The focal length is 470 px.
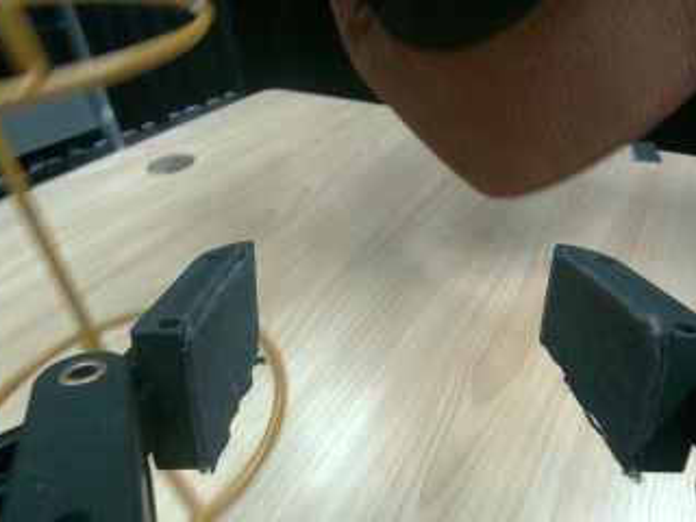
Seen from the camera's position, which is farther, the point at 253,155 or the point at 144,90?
the point at 144,90

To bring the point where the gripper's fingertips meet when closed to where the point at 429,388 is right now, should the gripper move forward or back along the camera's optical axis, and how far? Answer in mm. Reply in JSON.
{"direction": "forward", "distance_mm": 133}

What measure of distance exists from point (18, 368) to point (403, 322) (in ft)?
0.747

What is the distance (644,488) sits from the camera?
0.639 feet

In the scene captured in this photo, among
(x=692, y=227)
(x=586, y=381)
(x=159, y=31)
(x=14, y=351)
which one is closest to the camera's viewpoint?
(x=586, y=381)

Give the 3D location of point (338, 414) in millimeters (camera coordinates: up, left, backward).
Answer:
(-77, 5, -237)

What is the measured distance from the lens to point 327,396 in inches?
9.70

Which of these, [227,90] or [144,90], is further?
[227,90]

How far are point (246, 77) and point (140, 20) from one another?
3.093 ft

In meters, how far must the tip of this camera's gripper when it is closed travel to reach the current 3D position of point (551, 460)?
0.148

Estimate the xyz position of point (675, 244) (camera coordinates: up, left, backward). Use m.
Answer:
(0.012, -0.236, -0.332)

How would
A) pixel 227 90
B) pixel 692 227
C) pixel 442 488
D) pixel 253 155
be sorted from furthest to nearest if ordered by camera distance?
pixel 227 90, pixel 253 155, pixel 692 227, pixel 442 488

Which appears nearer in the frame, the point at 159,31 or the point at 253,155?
the point at 253,155

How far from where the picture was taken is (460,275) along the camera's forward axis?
0.320 m

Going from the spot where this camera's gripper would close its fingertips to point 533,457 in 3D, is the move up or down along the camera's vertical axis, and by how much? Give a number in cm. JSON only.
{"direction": "down", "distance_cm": 8.1}

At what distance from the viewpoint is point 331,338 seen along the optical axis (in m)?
0.280

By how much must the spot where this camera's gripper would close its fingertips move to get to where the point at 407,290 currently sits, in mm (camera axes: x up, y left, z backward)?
(-12, -27, -198)

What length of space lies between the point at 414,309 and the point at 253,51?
4.698 ft

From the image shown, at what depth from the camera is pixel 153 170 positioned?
1.627 feet

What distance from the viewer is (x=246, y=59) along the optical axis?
5.000 ft

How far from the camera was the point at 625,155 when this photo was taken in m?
0.455

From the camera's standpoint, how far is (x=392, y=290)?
0.312 m

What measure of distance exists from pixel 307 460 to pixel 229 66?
8.711 ft

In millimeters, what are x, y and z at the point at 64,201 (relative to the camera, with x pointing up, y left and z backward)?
(57, 268, -451)

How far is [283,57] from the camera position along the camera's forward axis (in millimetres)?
1477

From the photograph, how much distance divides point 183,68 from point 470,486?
2.538 meters

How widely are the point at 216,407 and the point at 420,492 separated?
0.152 m
